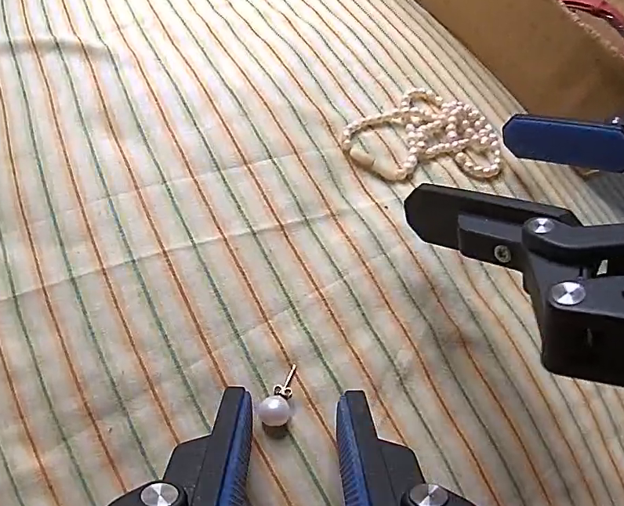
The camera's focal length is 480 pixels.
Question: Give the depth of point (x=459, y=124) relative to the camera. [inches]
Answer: Around 7.8 inches.

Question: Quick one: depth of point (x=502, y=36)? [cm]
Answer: Looks like 21.1 centimetres.

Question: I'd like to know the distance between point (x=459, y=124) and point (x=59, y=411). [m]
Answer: ~0.184 metres

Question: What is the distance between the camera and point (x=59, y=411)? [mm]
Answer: Maybe 109 millimetres.

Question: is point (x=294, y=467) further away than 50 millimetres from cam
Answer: Yes

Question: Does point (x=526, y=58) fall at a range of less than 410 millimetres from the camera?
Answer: Yes

